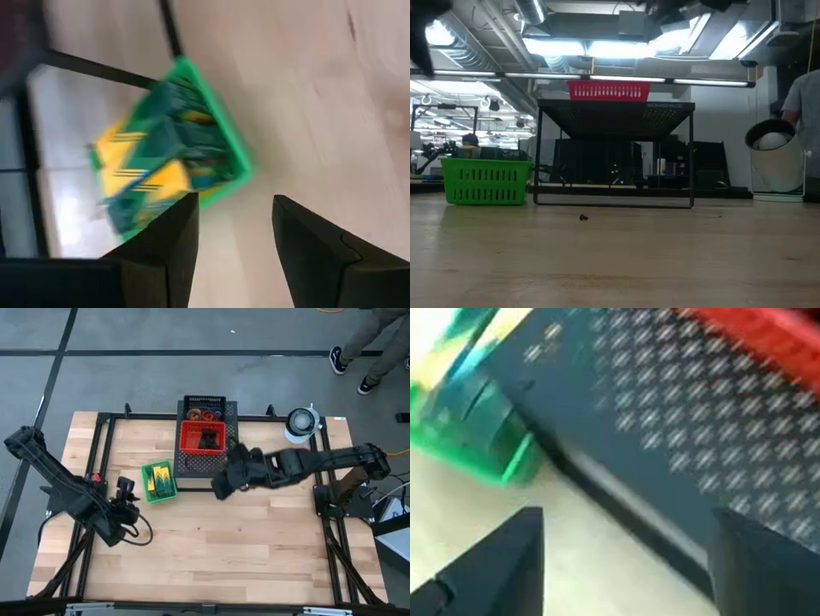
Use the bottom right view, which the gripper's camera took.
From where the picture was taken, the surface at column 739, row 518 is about 10.1 centimeters away.
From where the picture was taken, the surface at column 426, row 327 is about 49.8 centimeters away.
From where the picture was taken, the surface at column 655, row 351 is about 26.7 centimeters away.
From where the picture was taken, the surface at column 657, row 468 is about 24.6 centimeters away.
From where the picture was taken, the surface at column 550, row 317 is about 28.6 centimeters away.
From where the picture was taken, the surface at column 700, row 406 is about 25.3 centimeters away.
